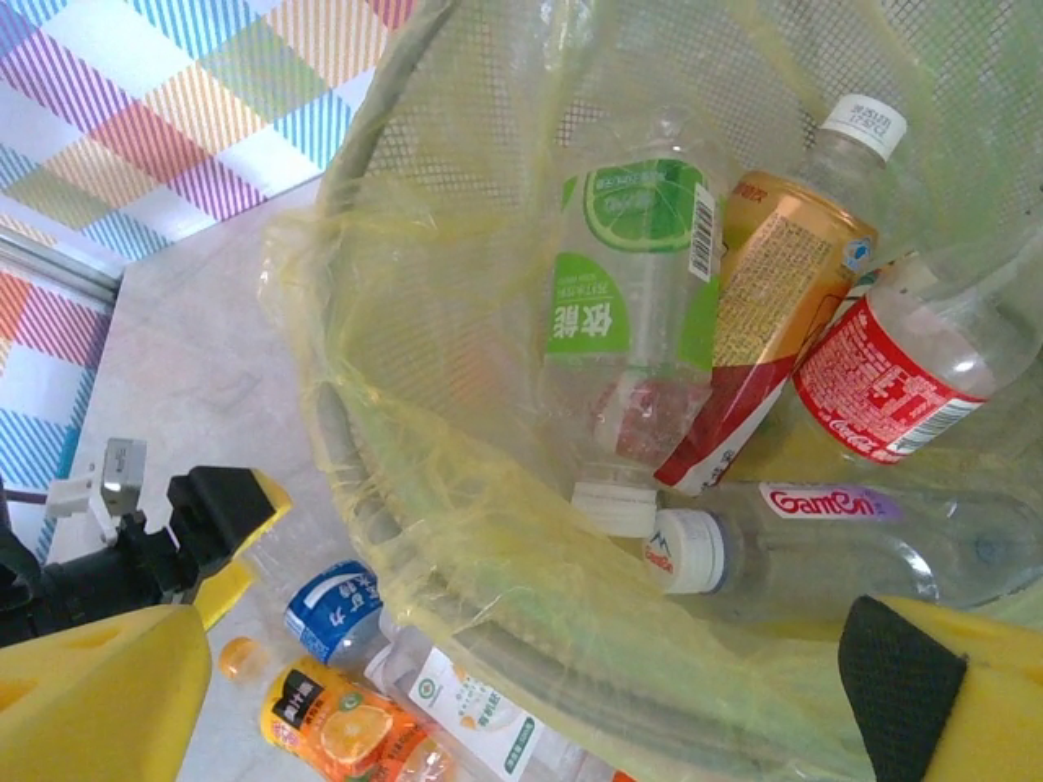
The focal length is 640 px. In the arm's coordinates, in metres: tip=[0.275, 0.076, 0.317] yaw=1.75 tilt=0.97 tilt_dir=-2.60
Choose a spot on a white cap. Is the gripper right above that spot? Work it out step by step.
White cap: pixel (867, 121)
Where the gripper would land: (618, 645)
Gap right in the picture ≈ 0.083 m
Gap up in the picture ≈ 0.199 m
Picture right, in the arm's axes = (cos(yaw), sin(yaw)) = (cos(1.75), sin(1.75)) = (-0.178, 0.984)
Picture up, in the arm's axes = (-sin(yaw), cos(yaw)) = (-0.984, -0.178)
Move = gap right · picture right + gap up · picture up = 0.083 · (-0.178, 0.984) + 0.199 · (-0.984, -0.178) = (-0.211, 0.046) m
Target = tip + move = (0.275, 0.076) + (-0.211, 0.046) = (0.064, 0.122) m
Length of the move = √((-0.211)² + 0.046²) = 0.216 m
Lined up (within 0.02 m)? 0.216 ≥ 0.02, so no
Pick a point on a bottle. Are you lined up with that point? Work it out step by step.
Bottle: pixel (628, 359)
Where the gripper would land: (618, 645)
Gap right in the picture ≈ -0.015 m
Gap up in the picture ≈ 0.098 m
Picture right, in the arm's axes = (cos(yaw), sin(yaw)) = (cos(1.75), sin(1.75)) = (-0.178, 0.984)
Picture up, in the arm's axes = (-sin(yaw), cos(yaw)) = (-0.984, -0.178)
Move = gap right · picture right + gap up · picture up = -0.015 · (-0.178, 0.984) + 0.098 · (-0.984, -0.178) = (-0.094, -0.032) m
Target = tip + move = (0.275, 0.076) + (-0.094, -0.032) = (0.181, 0.044) m
Length of the move = √((-0.094)² + (-0.032)²) = 0.099 m
Lined up (within 0.02 m)? 0.099 ≥ 0.02, so no
